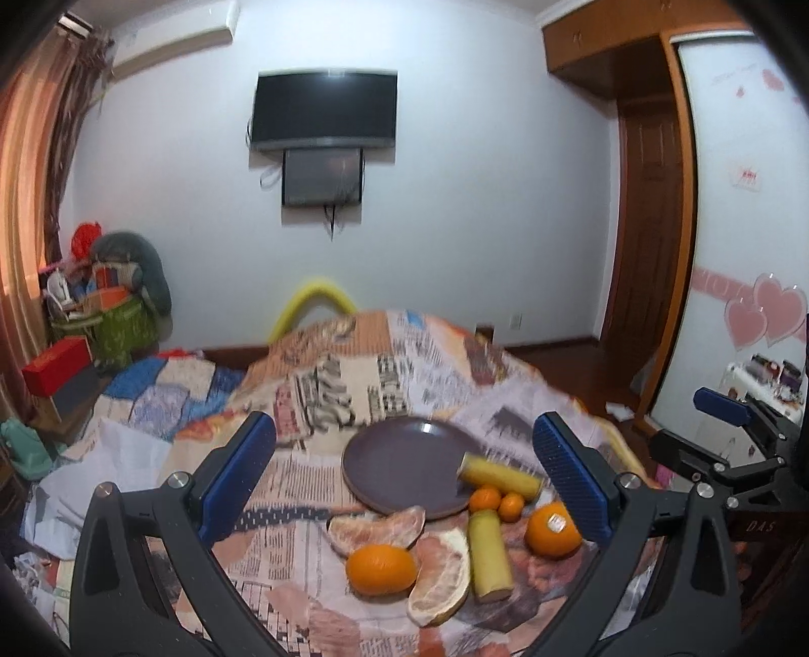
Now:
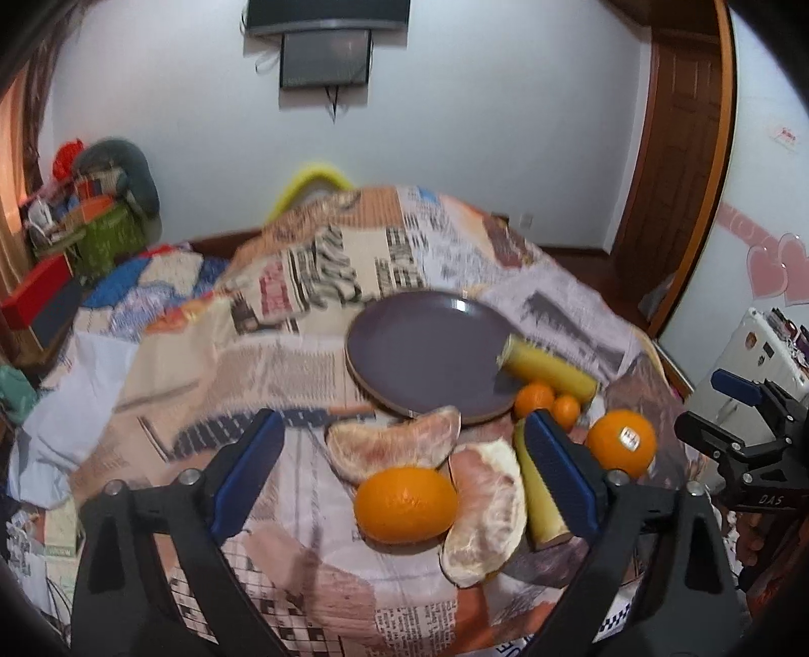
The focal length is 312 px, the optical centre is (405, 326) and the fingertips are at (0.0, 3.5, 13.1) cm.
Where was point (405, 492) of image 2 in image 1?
[378, 558]
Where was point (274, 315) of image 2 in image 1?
[286, 436]
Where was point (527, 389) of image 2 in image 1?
[476, 493]
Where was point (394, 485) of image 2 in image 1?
[371, 554]
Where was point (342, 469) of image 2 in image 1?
[339, 547]
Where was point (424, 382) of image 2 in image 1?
[401, 488]
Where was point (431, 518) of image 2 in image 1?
[396, 576]
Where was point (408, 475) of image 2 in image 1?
[381, 548]
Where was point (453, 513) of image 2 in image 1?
[414, 575]
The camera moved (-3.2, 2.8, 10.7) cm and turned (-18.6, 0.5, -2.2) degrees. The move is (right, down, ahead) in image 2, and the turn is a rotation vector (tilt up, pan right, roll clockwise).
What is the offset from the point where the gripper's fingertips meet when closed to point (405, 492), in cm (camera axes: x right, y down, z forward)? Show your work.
In image 1: (378, 558)
Lens distortion: too large to triangulate
Depth by eye ≈ 15.2 cm
Right of the camera ≈ 0.0 cm
Down from the camera ≈ 9.0 cm
Offset = (right, down, depth) − fingertips = (0.0, 9.0, 15.2) − (0.0, 3.5, 13.1) = (0.0, 5.5, 2.1) cm
Between the fingers? no
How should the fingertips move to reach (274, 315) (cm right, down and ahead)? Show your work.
In image 1: (286, 436)
Lens distortion: too large to triangulate
Depth by eye ≈ 34.6 cm
Right of the camera ≈ -15.6 cm
Down from the camera ≈ -1.2 cm
Offset = (right, down, depth) − fingertips = (-15.6, -1.2, 34.6) − (0.0, 3.5, 13.1) = (-15.6, -4.7, 21.5) cm
Between the fingers? no
